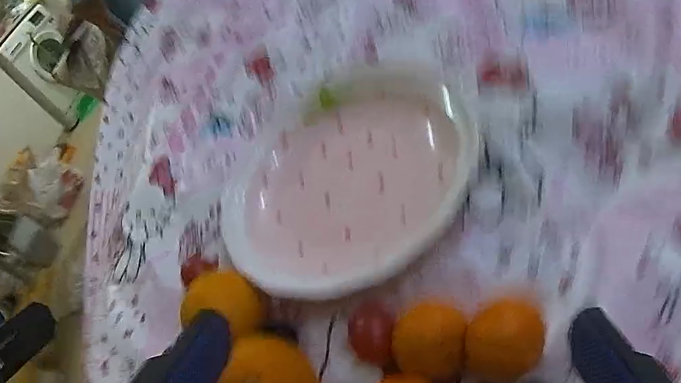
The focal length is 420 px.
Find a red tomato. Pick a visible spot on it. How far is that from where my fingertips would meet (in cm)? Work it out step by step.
Where the fingertips would meet: pixel (404, 310), depth ≈ 12.9 cm
Red tomato: pixel (372, 331), depth ≈ 21.7 cm
Ahead = object depth − fingertip depth = 21.7 − 12.9 = 8.8 cm
Right of the fingertips ≈ -1.7 cm
Down from the fingertips ≈ 3.7 cm
Straight-line distance = √(ahead² + right² + down²) = √(8.8² + (-1.7)² + 3.7²) = 9.7 cm
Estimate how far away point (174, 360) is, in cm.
8.3
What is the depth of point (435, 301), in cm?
20.8
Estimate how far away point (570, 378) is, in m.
0.175
